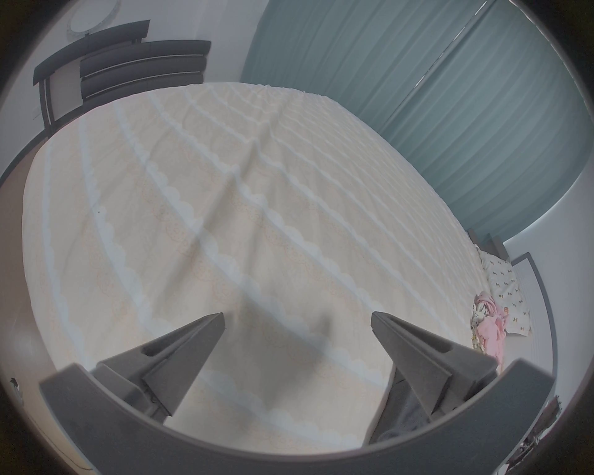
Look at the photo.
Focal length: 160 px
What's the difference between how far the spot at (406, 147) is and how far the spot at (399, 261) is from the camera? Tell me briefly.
Roughly 80.9 centimeters.
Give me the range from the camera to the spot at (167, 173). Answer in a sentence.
It's about 14.9 centimeters away.
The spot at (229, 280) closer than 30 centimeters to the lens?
Yes.
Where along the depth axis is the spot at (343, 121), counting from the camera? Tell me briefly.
Approximately 61.0 centimeters.
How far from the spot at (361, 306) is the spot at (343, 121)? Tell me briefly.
Looks like 75.7 centimeters.
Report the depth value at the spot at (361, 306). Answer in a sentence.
It's roughly 17.3 centimeters from the lens.
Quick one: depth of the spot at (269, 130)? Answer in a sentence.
That's 27.9 centimeters.
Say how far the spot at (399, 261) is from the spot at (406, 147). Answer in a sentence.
I get 134.7 centimeters.
